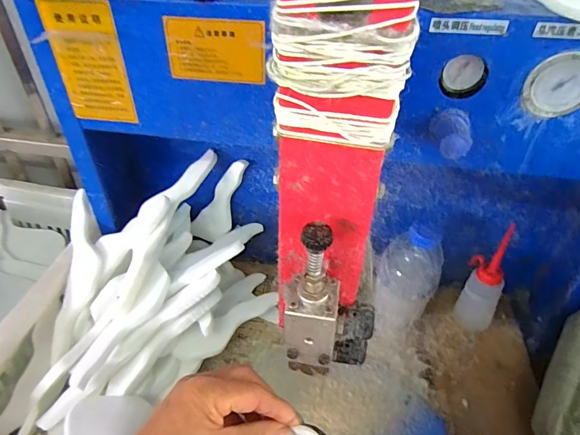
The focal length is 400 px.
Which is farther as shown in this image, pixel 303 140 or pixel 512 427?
pixel 512 427

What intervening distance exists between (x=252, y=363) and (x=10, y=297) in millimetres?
370

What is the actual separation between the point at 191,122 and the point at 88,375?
30.5cm

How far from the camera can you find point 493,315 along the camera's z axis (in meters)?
0.636

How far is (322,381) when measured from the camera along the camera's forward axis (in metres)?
0.558

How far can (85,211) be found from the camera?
56.9 centimetres

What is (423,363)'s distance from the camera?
589 mm

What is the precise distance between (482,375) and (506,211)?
231mm

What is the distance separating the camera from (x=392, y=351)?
1.986 feet

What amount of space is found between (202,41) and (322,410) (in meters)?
0.461

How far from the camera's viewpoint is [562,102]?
0.376 metres

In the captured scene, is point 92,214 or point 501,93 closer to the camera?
point 501,93

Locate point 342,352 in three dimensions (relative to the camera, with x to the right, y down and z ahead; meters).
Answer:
(0.040, 0.104, 0.319)

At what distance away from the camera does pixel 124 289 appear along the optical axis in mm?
497

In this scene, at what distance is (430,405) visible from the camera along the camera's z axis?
21.27 inches

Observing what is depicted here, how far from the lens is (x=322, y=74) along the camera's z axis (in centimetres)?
19.4

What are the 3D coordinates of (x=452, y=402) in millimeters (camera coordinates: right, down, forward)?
(213, 244, 552)

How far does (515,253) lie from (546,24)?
39.1 centimetres

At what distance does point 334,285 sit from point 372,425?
32.0 cm

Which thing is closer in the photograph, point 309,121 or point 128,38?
point 309,121

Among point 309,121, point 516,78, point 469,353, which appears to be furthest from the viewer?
point 469,353

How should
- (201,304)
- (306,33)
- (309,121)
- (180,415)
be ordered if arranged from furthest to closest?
(201,304) → (180,415) → (309,121) → (306,33)

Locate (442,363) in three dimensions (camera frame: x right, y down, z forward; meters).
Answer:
(0.216, 0.207, 0.593)
